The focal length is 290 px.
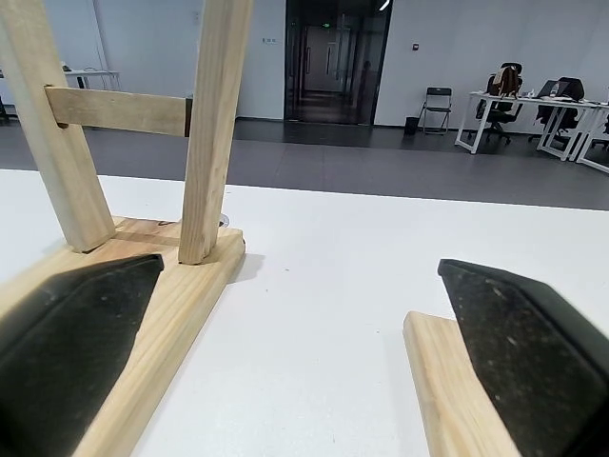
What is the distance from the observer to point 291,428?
15.2cm

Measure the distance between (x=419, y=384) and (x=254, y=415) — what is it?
0.318ft

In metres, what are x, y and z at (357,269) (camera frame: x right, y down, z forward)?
(0.053, 0.024, 0.281)

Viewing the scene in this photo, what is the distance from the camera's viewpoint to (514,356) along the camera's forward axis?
64 millimetres

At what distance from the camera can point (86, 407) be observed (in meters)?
0.06

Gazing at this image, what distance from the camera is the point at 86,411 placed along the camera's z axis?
6.2 cm

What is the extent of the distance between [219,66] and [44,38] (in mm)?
149

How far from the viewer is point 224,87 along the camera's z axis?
18.7 cm

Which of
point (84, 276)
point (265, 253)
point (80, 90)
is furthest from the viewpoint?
point (265, 253)

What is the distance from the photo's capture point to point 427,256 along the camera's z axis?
30.8 centimetres

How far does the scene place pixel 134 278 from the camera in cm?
8.2

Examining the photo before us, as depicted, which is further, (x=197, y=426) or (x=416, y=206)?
(x=416, y=206)

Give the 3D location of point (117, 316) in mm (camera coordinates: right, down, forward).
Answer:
(-47, 18, 74)

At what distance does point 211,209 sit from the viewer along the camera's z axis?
231 mm

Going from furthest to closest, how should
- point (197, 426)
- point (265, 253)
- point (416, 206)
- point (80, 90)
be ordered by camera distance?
point (416, 206) → point (265, 253) → point (80, 90) → point (197, 426)

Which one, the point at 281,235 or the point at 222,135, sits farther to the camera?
the point at 281,235

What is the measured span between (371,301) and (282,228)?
0.15m

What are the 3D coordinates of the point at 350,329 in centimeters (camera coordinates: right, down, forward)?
(3.5, 6.3, 21.4)

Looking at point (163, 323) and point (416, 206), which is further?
point (416, 206)

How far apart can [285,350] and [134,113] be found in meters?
0.20

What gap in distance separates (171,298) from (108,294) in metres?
0.14

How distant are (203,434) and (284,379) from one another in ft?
0.17

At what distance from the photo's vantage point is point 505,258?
31.2cm
